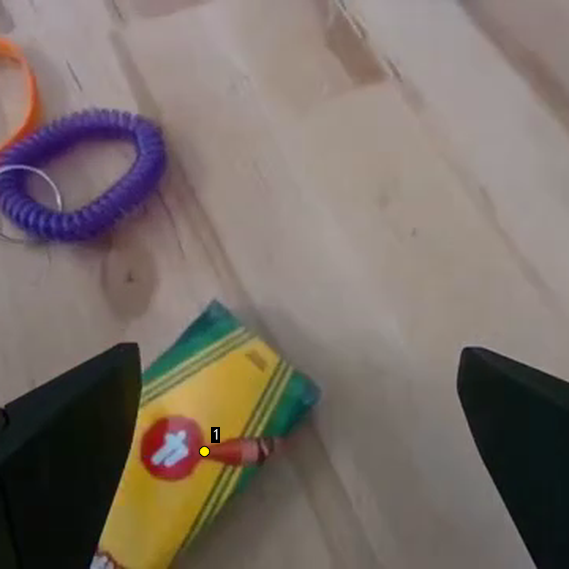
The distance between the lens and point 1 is 11.9 centimetres.
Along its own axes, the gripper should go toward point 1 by 2.2 centimetres left and 2.1 centimetres down.
